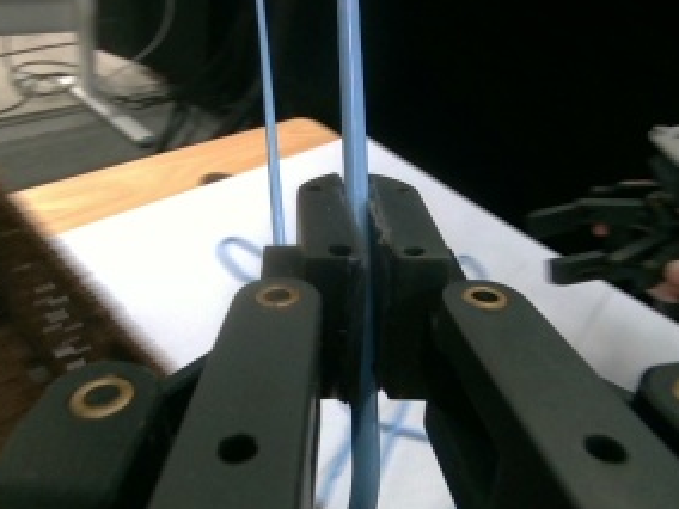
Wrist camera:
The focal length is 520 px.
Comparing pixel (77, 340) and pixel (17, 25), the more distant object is pixel (17, 25).
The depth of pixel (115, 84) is 205.8 cm.
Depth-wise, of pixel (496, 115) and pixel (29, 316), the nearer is pixel (29, 316).
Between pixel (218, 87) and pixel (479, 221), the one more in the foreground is pixel (479, 221).
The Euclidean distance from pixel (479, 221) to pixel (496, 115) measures 60.1 cm.
